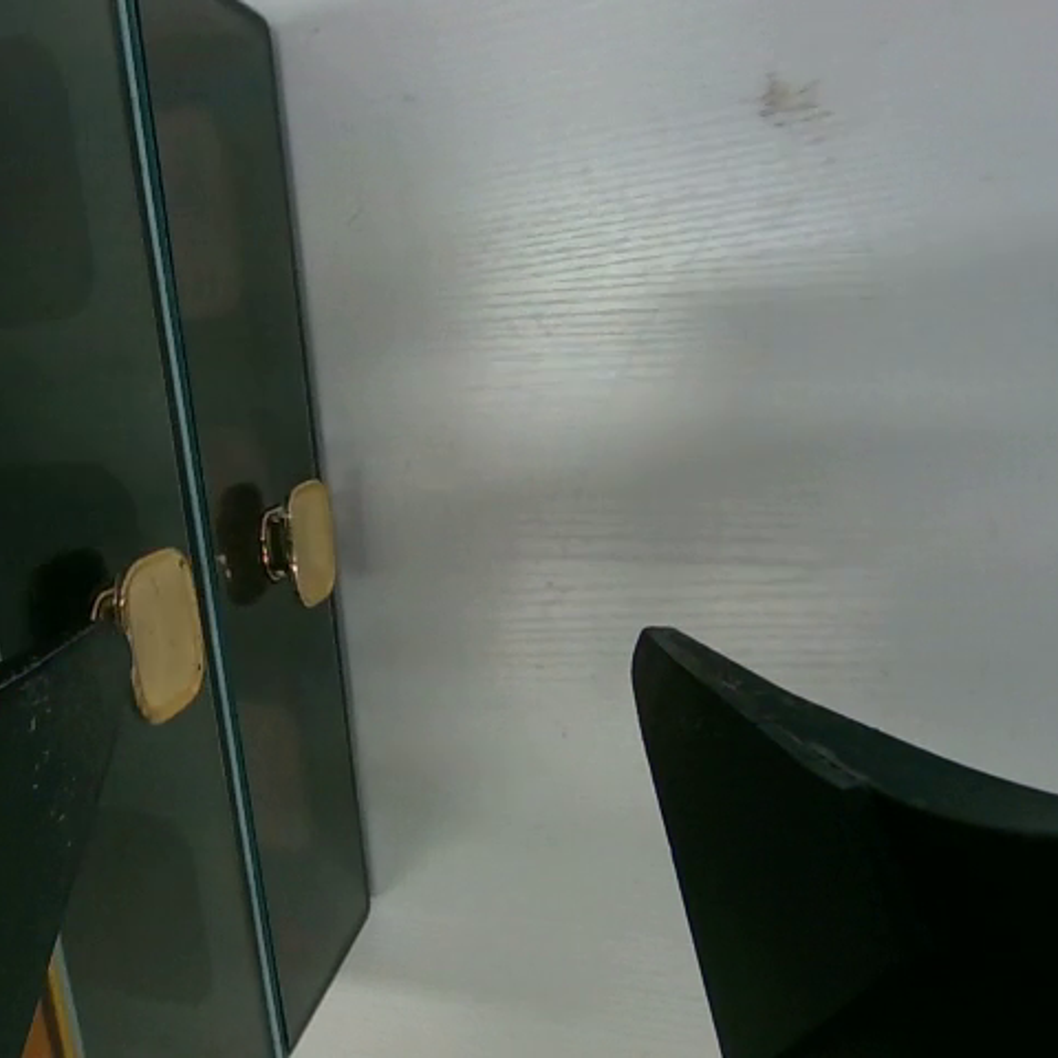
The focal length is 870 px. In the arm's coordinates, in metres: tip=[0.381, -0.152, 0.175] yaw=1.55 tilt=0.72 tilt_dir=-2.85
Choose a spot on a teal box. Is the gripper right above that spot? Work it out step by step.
Teal box: pixel (212, 331)
Where the gripper would land: (515, 502)
Gap right in the image ≈ -0.075 m
Gap up in the image ≈ 0.055 m
Image right, in the arm's axes = (cos(yaw), sin(yaw)) = (cos(1.55), sin(1.55)) = (0.021, 1.000)
Image up, in the arm's axes = (-sin(yaw), cos(yaw)) = (-1.000, 0.021)
Move = gap right × image right + gap up × image up = -0.075 × (0.021, 1.000) + 0.055 × (-1.000, 0.021) = (-0.057, -0.074) m
Target = tip + move = (0.381, -0.152) + (-0.057, -0.074) = (0.324, -0.226) m
Length of the move = √((-0.057)² + (-0.074)²) = 0.093 m
Lined up (within 0.02 m)? 0.093 ≥ 0.02, so no
